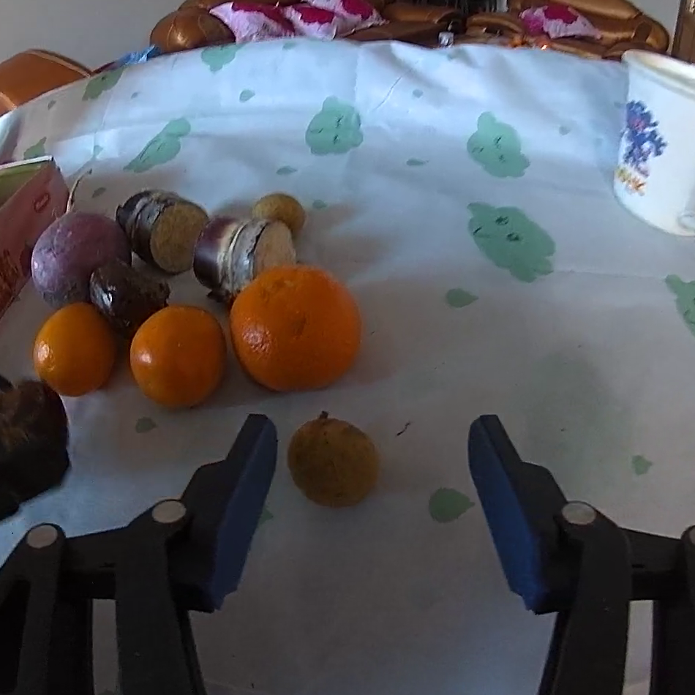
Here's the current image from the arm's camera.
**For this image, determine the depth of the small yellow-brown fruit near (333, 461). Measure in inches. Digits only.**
4.8

